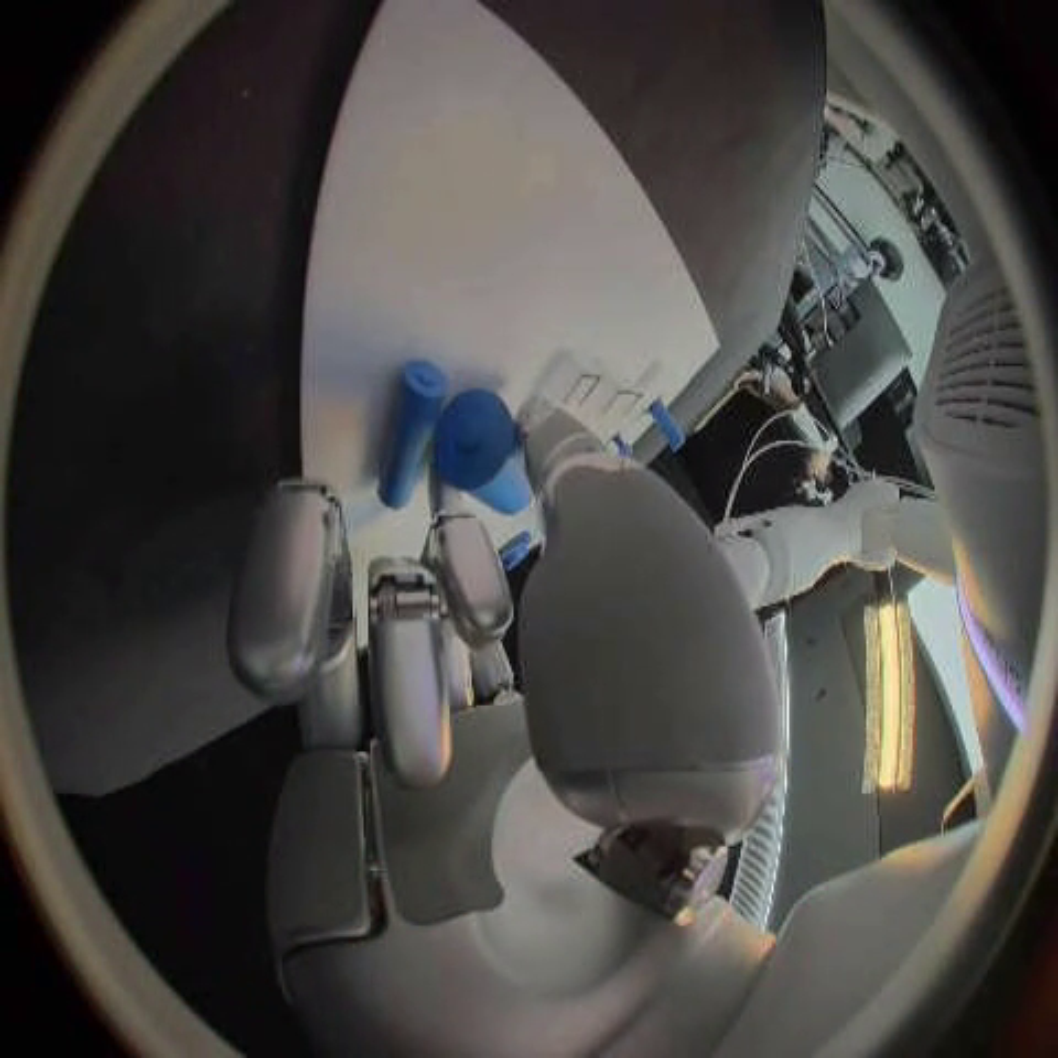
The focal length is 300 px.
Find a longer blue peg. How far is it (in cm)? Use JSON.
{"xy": [406, 430], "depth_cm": 8.6}
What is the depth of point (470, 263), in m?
0.070
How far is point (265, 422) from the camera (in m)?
0.065
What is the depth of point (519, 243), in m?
0.073
